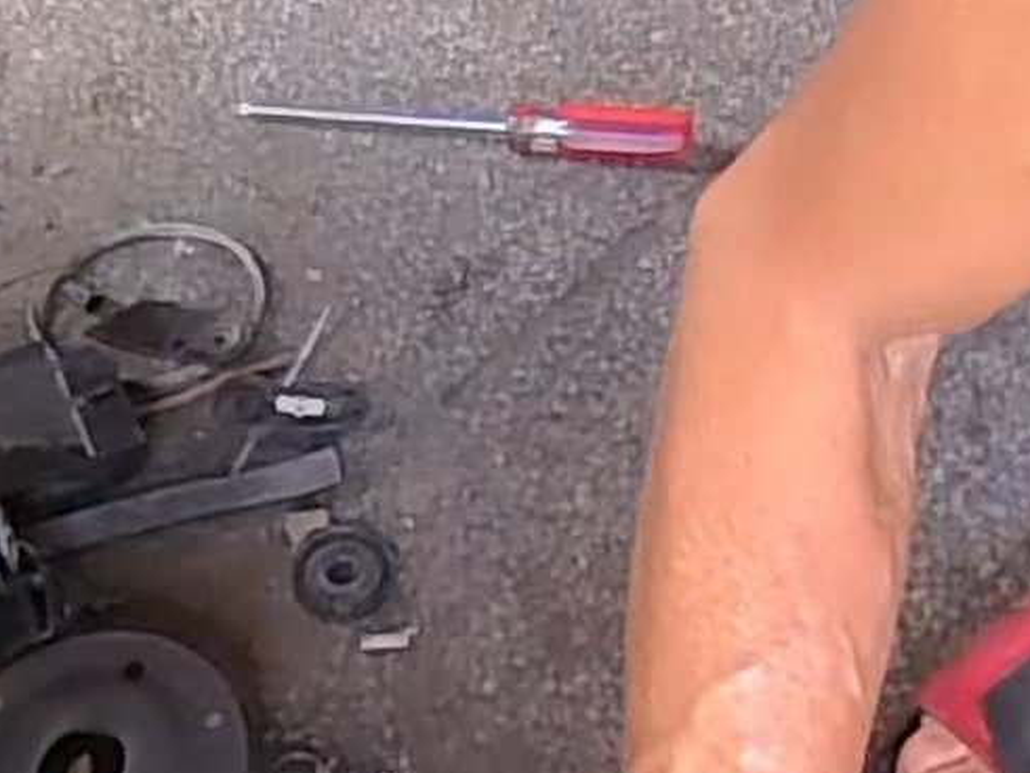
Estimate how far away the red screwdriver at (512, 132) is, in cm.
75.0
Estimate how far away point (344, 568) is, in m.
0.556
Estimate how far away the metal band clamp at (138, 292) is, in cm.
66.3
